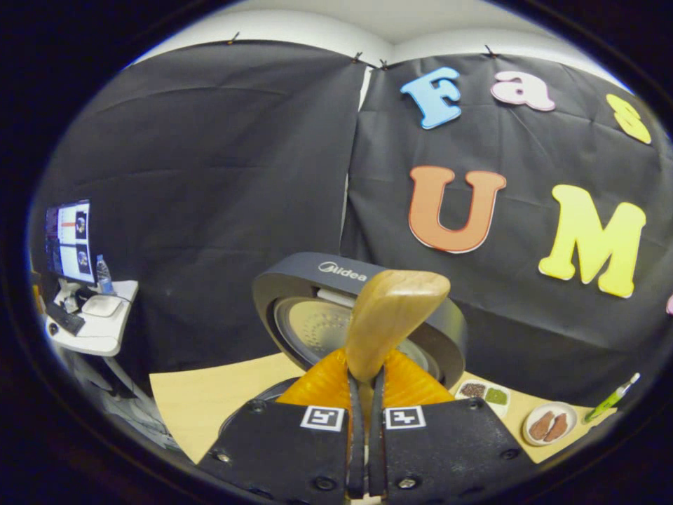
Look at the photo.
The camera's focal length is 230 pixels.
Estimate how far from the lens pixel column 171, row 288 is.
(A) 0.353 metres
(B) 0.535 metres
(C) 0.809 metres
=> (C) 0.809 metres
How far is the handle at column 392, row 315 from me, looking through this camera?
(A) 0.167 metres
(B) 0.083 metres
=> (B) 0.083 metres
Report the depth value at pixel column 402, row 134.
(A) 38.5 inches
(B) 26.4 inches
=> (B) 26.4 inches
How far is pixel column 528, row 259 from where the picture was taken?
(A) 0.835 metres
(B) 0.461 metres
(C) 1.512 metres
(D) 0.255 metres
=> (B) 0.461 metres
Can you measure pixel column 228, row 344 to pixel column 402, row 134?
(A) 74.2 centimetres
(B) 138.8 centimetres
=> (B) 138.8 centimetres
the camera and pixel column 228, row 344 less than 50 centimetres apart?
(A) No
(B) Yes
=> (A) No
